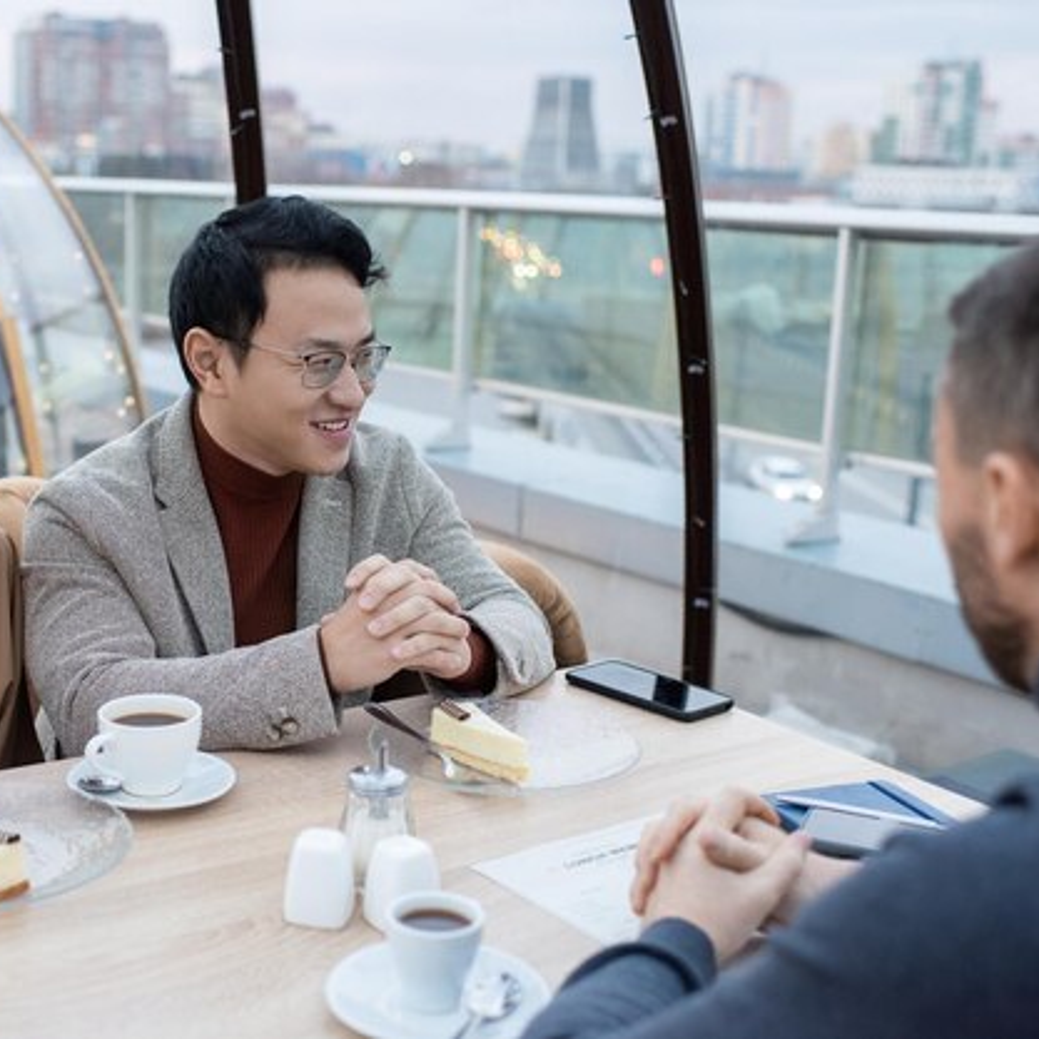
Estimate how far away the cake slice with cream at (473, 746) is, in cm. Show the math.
Endpoints: (431, 710), (527, 777)
Real size ≈ 13.7 cm
Size in the image = sqrt((527 - 431)^2 + (777 - 710)^2) = 117 px
Focal length ≈ 1500 px
Distance from the camera = focal length * real size / size in the image = 1500 * 13.7 / 117 = 175.6 cm
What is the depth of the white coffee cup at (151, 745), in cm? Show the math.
Endpoints: (86, 745), (200, 745)
Real size ≈ 12.4 cm
Size in the image = 200 - 86 = 114 px
Distance from the camera = focal length * real size / size in the image = 1500 * 12.4 / 114 = 163.2 cm
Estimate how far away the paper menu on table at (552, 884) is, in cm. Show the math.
Endpoints: (474, 867), (648, 820)
Real size ≈ 17.7 cm
Size in the image = sqrt((648 - 474)^2 + (867 - 820)^2) = 180 px
Distance from the camera = focal length * real size / size in the image = 1500 * 17.7 / 180 = 147.5 cm
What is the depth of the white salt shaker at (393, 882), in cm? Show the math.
Endpoints: (381, 839), (381, 929)
Real size ≈ 8.2 cm
Size in the image = 929 - 839 = 90 px
Distance from the camera = focal length * real size / size in the image = 1500 * 8.2 / 90 = 136.7 cm
